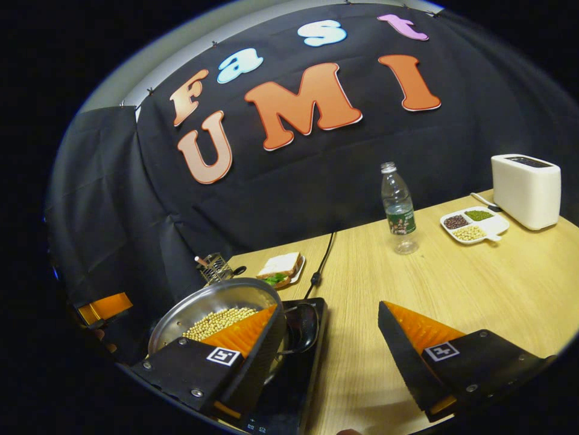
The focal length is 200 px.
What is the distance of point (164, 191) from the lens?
2.728ft

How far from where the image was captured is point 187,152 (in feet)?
2.371

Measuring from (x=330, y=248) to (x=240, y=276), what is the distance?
0.975 ft

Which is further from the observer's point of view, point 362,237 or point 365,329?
point 362,237

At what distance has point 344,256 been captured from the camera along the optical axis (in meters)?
0.470

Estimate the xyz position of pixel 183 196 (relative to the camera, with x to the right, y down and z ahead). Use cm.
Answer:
(-51.4, -11.2, 81.4)

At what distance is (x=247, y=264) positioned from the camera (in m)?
0.639

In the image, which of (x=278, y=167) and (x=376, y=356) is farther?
(x=278, y=167)

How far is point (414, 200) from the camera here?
593 mm

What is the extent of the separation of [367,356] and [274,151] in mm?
678

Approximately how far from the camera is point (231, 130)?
0.637 meters

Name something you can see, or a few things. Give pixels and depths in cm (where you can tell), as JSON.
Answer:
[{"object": "clear plastic water bottle", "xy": [398, 208]}, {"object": "light wooden table", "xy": [483, 284], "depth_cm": 17.3}, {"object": "white boxy toaster", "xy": [526, 190]}]

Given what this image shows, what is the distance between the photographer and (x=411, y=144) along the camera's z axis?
0.516m

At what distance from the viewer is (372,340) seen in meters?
0.209

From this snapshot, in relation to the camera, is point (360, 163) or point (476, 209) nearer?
point (476, 209)

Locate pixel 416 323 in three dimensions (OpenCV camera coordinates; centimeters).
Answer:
(7.5, 7.7, 8.4)

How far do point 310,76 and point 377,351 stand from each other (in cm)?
81.5

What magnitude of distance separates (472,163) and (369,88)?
49.8cm
